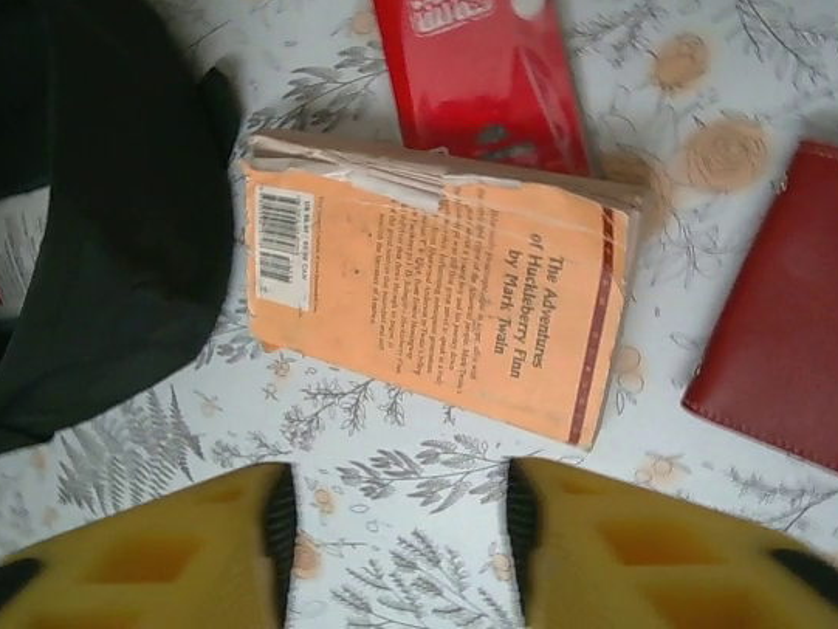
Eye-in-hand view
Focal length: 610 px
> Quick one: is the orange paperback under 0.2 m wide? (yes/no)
yes
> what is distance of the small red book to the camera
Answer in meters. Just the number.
0.253
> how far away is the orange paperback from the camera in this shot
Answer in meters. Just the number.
0.260
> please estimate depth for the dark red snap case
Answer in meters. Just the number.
0.203
